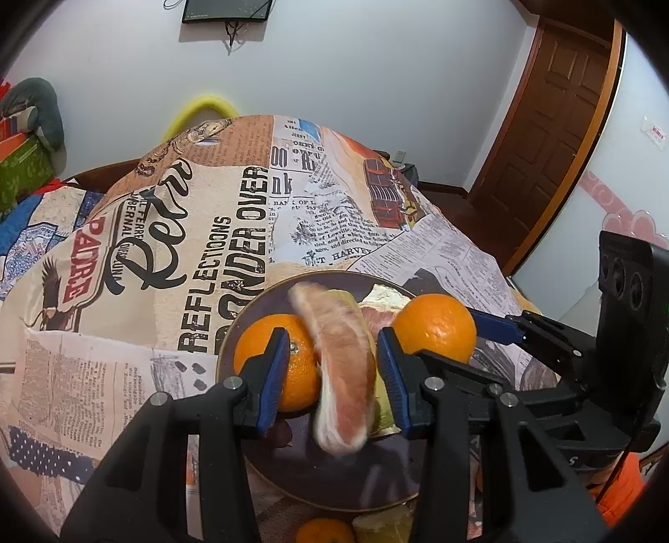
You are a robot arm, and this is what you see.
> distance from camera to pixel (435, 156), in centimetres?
175.4
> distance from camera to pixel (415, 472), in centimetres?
13.0
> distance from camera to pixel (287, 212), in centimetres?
35.0
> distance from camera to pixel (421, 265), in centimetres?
29.4
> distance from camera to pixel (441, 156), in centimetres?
178.1
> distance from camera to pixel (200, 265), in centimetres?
23.0
